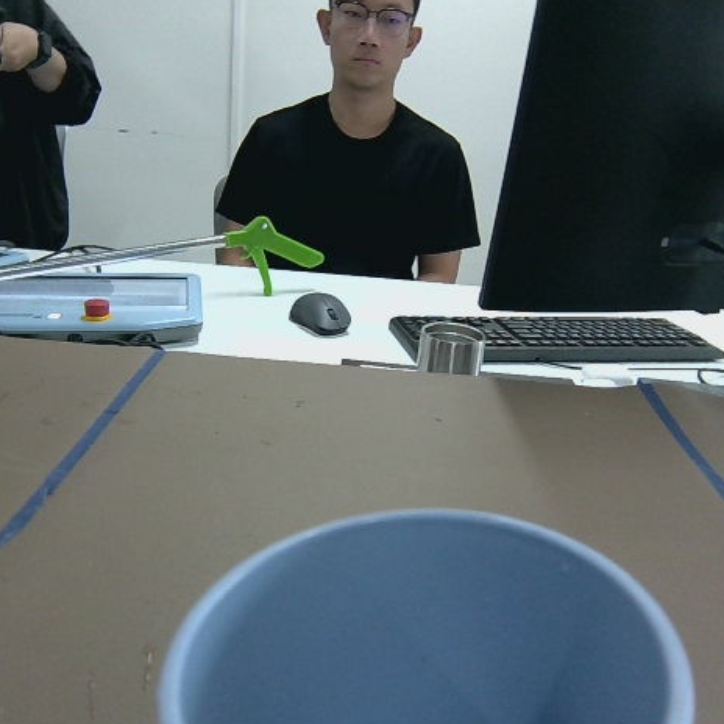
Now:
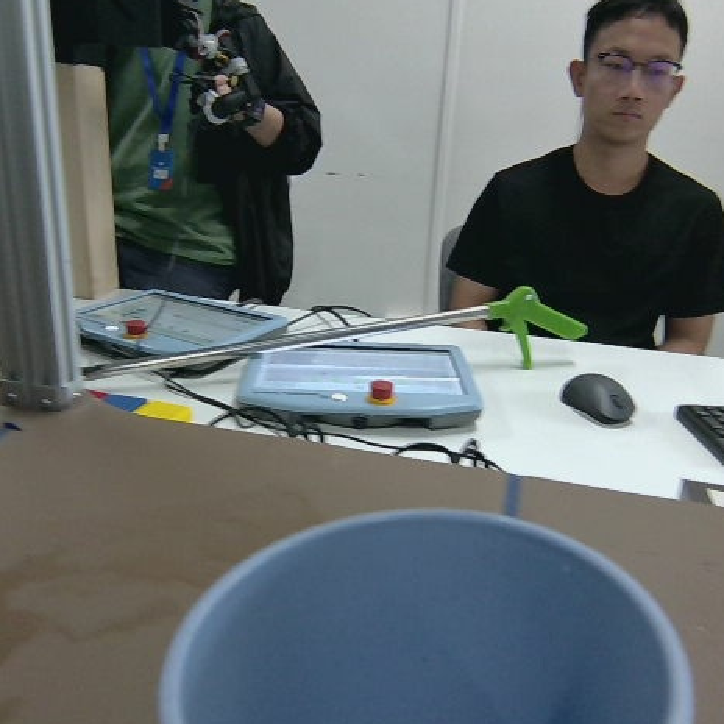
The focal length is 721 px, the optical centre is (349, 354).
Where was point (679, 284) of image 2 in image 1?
[426, 223]
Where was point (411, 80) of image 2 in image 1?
[199, 36]
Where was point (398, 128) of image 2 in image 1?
[189, 85]
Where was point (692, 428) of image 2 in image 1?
[398, 335]
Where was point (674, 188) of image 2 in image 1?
[419, 132]
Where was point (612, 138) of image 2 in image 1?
[357, 83]
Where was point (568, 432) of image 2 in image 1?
[282, 341]
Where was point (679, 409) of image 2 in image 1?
[391, 321]
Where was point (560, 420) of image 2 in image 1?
[282, 334]
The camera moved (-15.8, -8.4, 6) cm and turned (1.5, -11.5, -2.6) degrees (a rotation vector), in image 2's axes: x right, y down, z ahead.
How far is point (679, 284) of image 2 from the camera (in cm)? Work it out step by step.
In image 1: (426, 223)
Lens distortion: small
Corrected for the turn = (426, 223) rotated by (-1.5, 11.5, 2.6) degrees = (583, 244)
Parallax in x = 583 - 679 = -96 px
Pixels from centre = 583 - 349 = 234 px
Depth = (focal length · move right - pixels from centre · move ahead) / parallax = (721 · (-15.8) - 234 · 6) / (-96) = (-11391.8 - 1404) / (-96) = -12795.8 / (-96) = 133.3 cm
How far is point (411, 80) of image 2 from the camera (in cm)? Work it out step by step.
In image 1: (199, 36)
Lens distortion: small
Corrected for the turn = (199, 36) rotated by (-1.5, 11.5, 2.6) degrees = (360, 61)
Parallax in x = 360 - 411 = -51 px
Pixels from centre = 360 - 349 = 11 px
Depth = (focal length · move right - pixels from centre · move ahead) / parallax = (721 · (-15.8) - 11 · 6) / (-51) = (-11391.8 - 66) / (-51) = -11457.8 / (-51) = 224.7 cm
